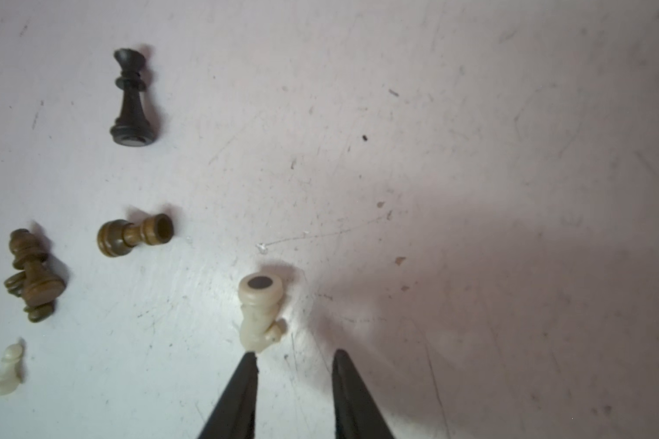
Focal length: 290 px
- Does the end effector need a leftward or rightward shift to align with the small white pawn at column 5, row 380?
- left
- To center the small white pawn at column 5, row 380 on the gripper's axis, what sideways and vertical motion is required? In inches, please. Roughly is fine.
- 7 in left and 3 in down
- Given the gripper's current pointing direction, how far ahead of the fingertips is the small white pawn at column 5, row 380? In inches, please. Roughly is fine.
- 2 in
